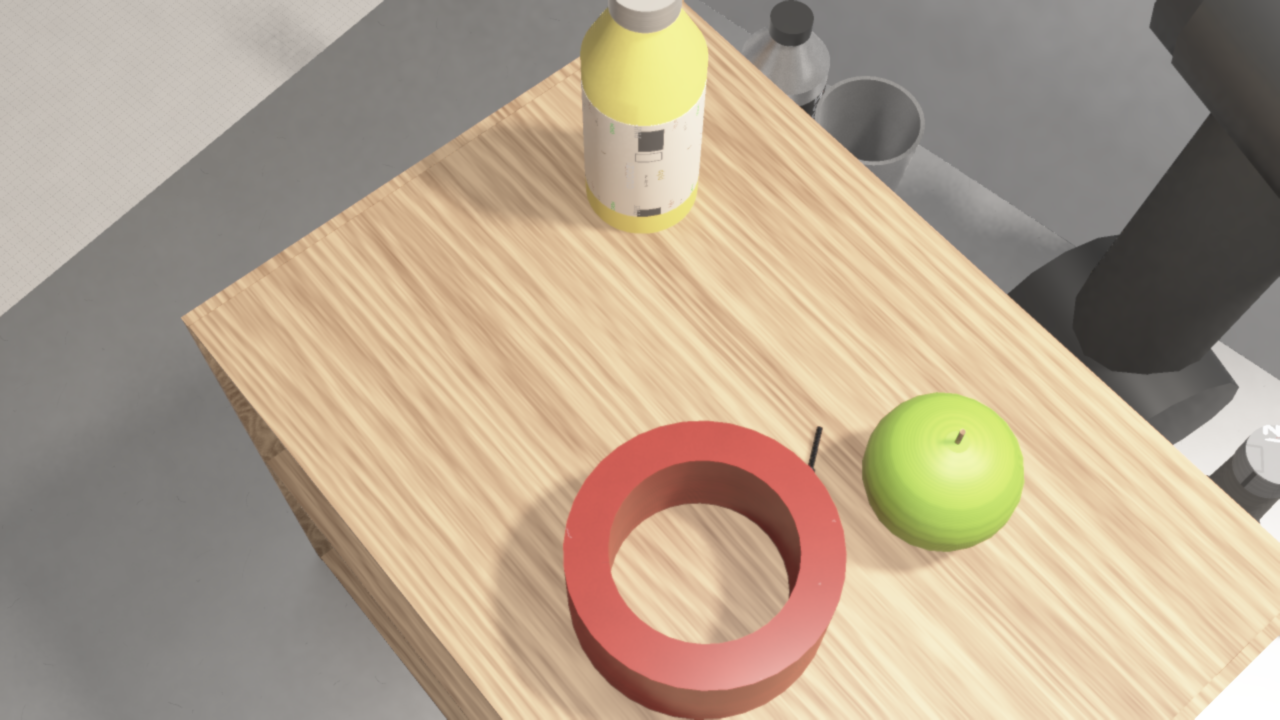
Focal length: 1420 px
- the bottle at (x=642, y=113) depth from viewpoint: 59.9 centimetres
- the spot at pixel (x=927, y=472) depth from viewpoint: 56.5 centimetres
- the bolt at (x=815, y=447) depth from viewpoint: 62.9 centimetres
- the spot at pixel (x=496, y=47) depth from viewpoint: 114.6 centimetres
